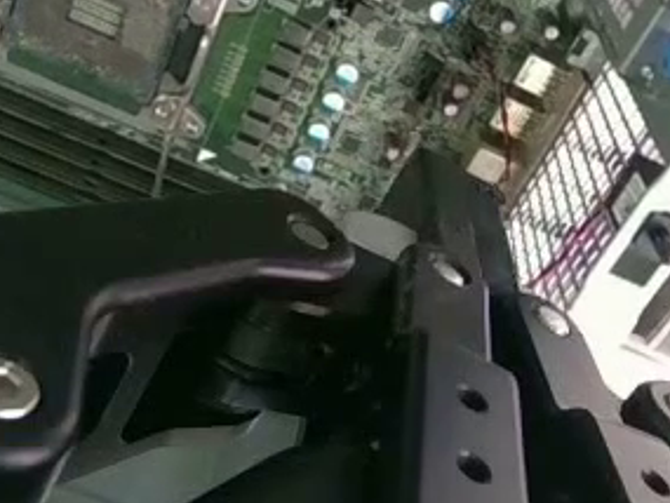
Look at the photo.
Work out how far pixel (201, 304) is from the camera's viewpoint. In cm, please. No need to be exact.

About 10 cm.

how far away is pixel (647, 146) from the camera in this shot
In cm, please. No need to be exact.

About 24 cm.

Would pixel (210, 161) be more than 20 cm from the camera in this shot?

Yes.

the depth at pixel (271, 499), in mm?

About 82 mm.

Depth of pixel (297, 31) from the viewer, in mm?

About 338 mm.

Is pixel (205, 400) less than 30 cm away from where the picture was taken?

Yes.

